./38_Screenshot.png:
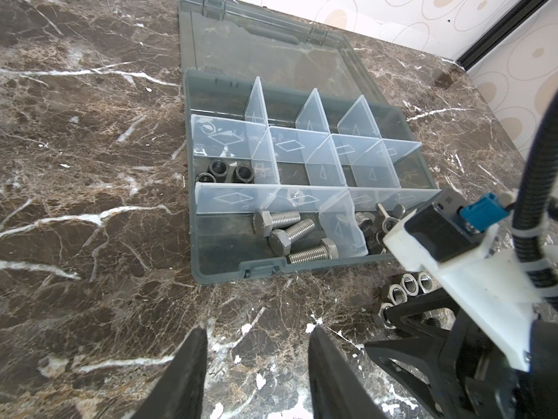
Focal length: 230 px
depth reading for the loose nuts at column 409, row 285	29.2 cm
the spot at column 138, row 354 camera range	17.0 cm
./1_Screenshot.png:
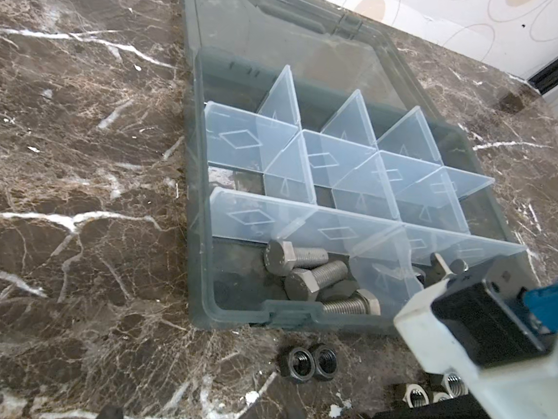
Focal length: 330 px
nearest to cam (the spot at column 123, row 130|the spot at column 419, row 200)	the spot at column 123, row 130
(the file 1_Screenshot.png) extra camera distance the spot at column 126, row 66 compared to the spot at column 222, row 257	3.9 cm
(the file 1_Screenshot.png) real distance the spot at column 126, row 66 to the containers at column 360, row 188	22.4 cm
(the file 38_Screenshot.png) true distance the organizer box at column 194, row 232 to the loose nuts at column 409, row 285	25.4 cm
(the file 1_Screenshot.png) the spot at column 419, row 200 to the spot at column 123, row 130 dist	26.9 cm
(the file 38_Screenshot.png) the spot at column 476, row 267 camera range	14.7 cm
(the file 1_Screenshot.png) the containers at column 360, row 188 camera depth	30.2 cm
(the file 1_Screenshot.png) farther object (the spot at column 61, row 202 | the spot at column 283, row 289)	the spot at column 283, row 289
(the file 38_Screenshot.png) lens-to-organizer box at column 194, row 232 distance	17.2 cm
